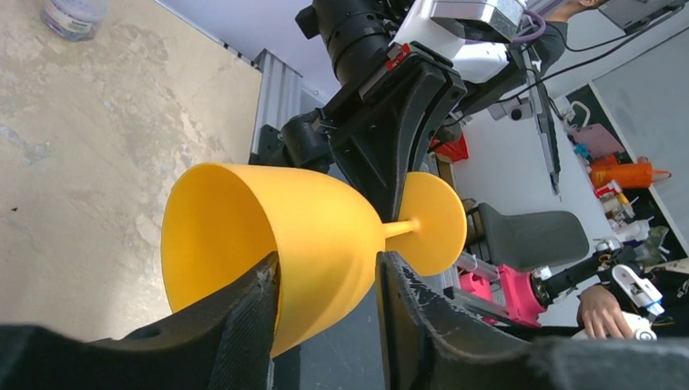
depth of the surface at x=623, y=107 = 256.2 cm
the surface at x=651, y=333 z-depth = 78.1 cm
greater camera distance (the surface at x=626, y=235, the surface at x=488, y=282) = the surface at x=626, y=235
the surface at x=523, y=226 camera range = 239.4 cm
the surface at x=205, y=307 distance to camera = 9.3 cm
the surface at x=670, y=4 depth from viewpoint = 51.8 cm
